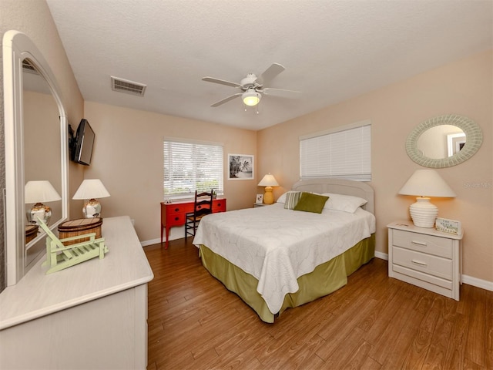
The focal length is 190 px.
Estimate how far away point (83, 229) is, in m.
1.211
